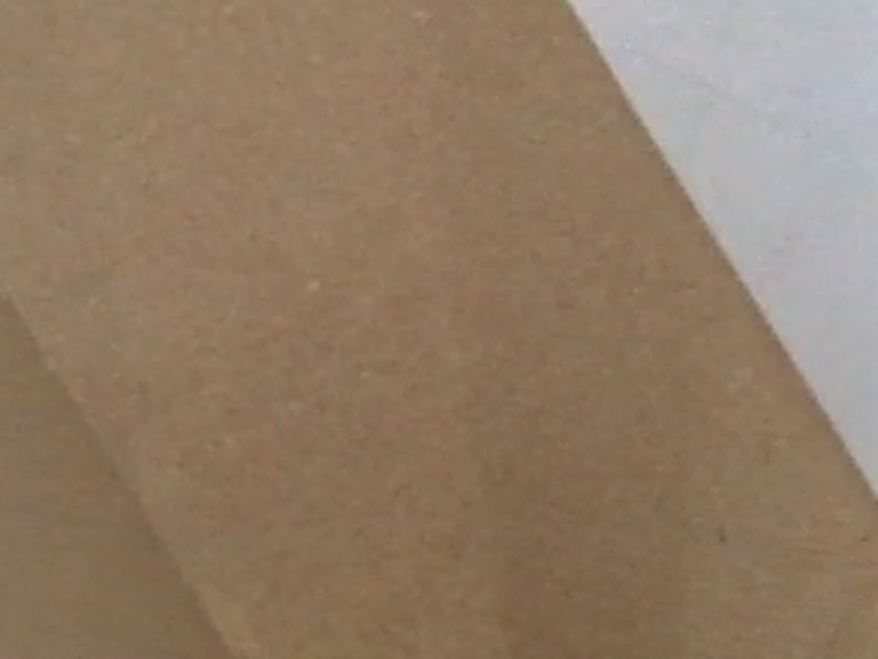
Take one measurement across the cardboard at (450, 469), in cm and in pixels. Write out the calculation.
Physical span ≈ 4.9 cm
Edge pixels: (214, 617), (742, 287)
Span in the image = √((742 − 214)² + (617 − 287)²) = 623 px
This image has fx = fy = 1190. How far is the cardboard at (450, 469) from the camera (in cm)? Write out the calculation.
Distance from the camera = focal length × physical span / span in the image = 1190 × 4.9 / 623 = 9.4 cm
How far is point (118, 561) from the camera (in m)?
0.242
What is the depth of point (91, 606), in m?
0.242
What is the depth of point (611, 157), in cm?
9.4
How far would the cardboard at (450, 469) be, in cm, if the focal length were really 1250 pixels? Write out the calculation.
Distance from the camera = focal length × physical span / span in the image = 1250 × 4.9 / 623 = 9.8 cm
